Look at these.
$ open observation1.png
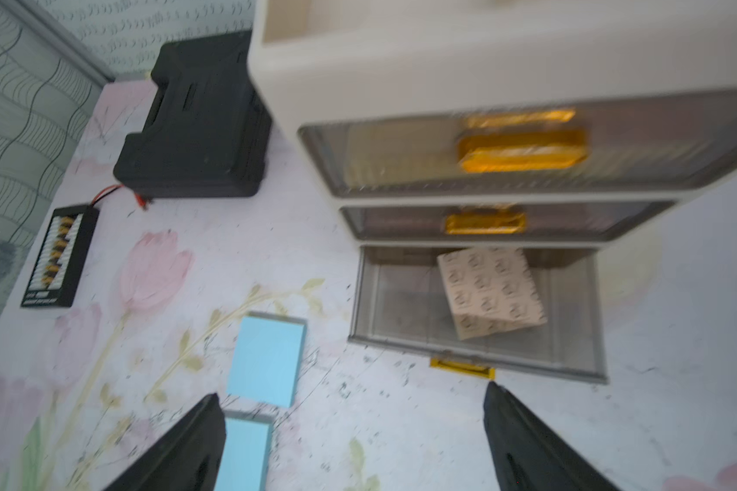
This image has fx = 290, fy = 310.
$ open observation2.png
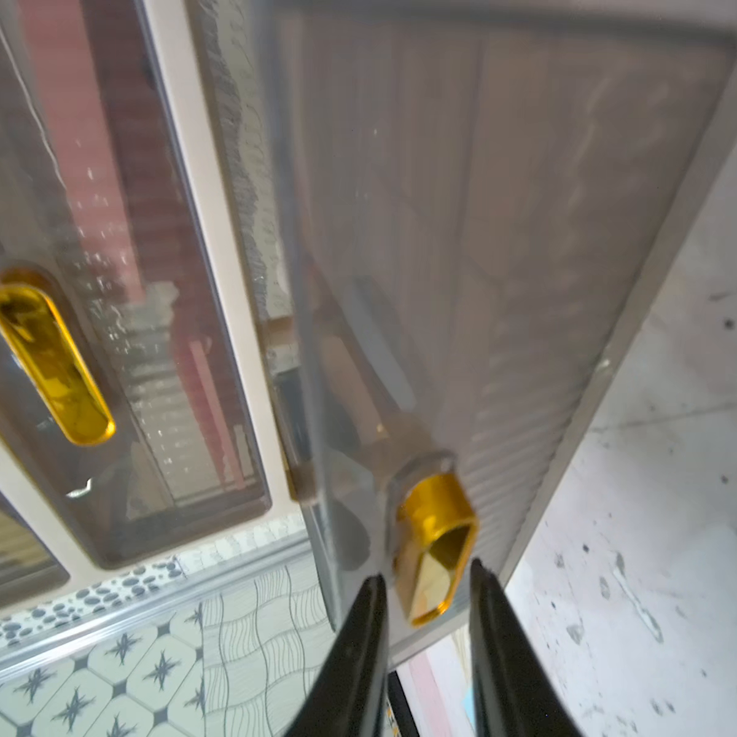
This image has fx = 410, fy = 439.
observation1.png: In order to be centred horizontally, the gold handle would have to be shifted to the left.
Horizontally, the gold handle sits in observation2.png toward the left.
